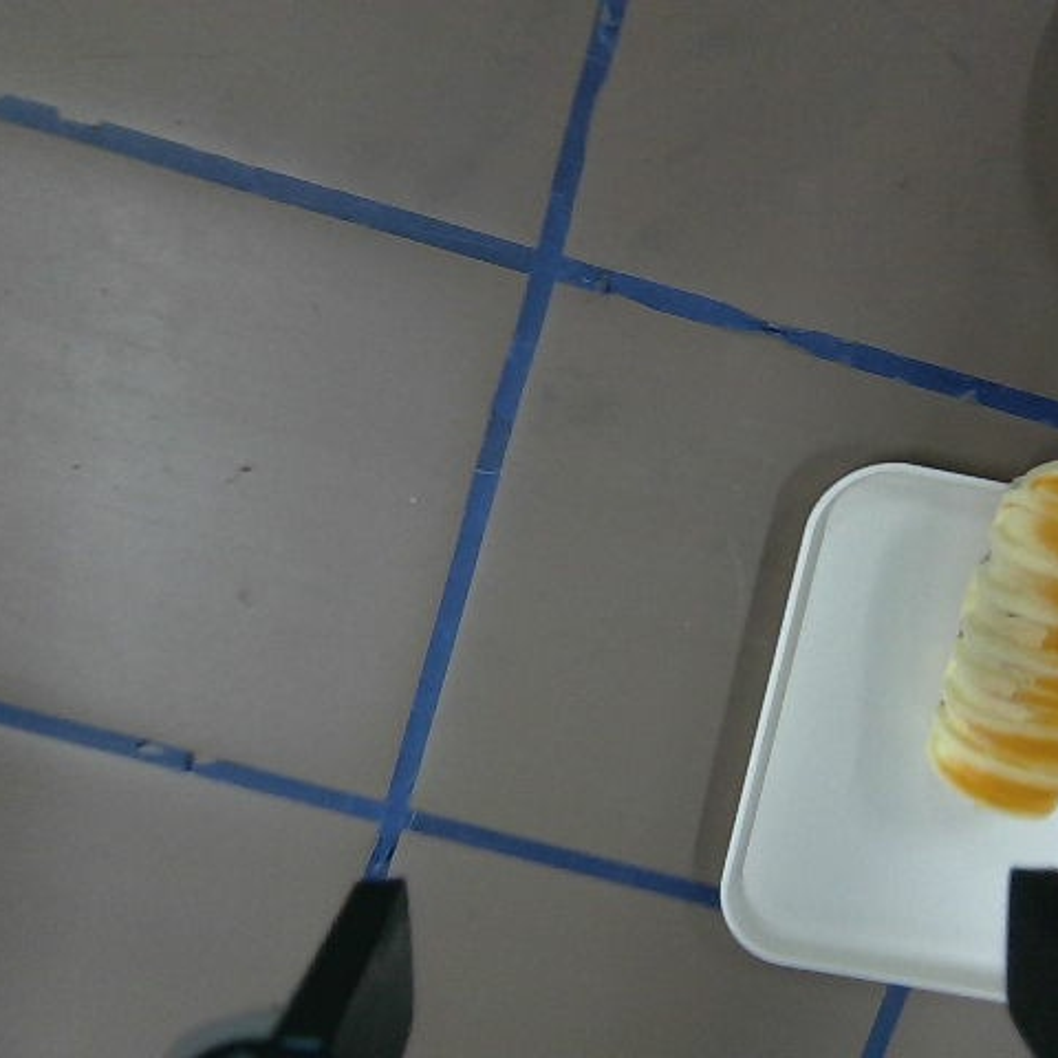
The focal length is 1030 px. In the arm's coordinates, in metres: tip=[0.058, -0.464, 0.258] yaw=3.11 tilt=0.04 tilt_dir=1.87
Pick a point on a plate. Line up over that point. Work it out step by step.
Plate: pixel (865, 871)
Spot straight below the gripper: (647, 573)
Offset right in the image ≈ 0.092 m
Offset up in the image ≈ -0.137 m
Image right, in the arm's axes = (cos(yaw), sin(yaw)) = (cos(3.11), sin(3.11)) = (-1.000, 0.032)
Image up, in the arm's axes = (-sin(yaw), cos(yaw)) = (-0.032, -1.000)
Move = offset right × image right + offset up × image up = 0.092 × (-1.000, 0.032) + (-0.137) × (-0.032, -1.000) = (-0.088, 0.140) m
Target = tip + move = (0.058, -0.464) + (-0.088, 0.140) = (-0.030, -0.324) m
Length of the move = √((-0.088)² + 0.140²) = 0.165 m
Lined up before moving (within 0.02 m)? 0.165 ≥ 0.02, so no
